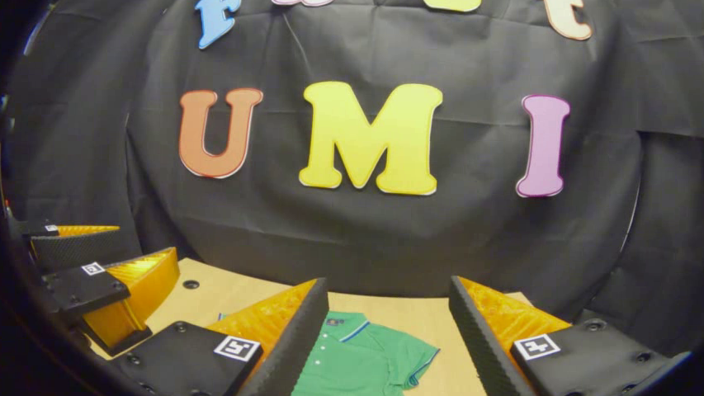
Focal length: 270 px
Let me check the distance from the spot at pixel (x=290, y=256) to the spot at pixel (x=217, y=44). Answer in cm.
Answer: 78.3
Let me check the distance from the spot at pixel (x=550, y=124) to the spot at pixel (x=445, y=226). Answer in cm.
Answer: 43.3
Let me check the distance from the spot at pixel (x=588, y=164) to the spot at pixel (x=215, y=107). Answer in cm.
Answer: 111.9
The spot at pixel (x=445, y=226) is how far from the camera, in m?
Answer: 0.650
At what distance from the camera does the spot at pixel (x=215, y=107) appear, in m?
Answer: 0.674
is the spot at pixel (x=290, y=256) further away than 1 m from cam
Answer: No.
